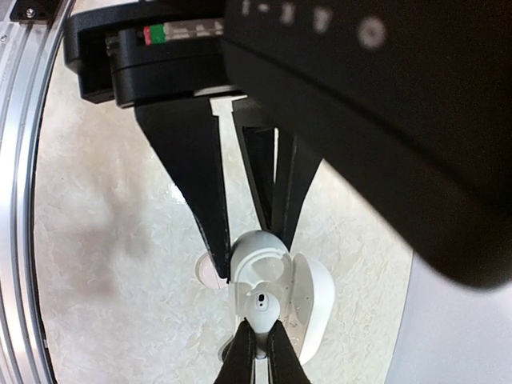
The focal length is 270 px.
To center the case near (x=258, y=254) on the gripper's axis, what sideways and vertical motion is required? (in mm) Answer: Left: 1 mm; up: 25 mm
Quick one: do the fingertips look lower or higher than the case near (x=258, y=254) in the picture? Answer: Lower
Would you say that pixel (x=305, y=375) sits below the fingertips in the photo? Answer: Yes
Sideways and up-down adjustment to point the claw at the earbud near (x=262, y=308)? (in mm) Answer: Right: 0 mm; up: 15 mm
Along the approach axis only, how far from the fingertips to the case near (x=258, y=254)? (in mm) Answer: 17 mm
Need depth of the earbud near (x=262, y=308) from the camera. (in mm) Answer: 86 mm
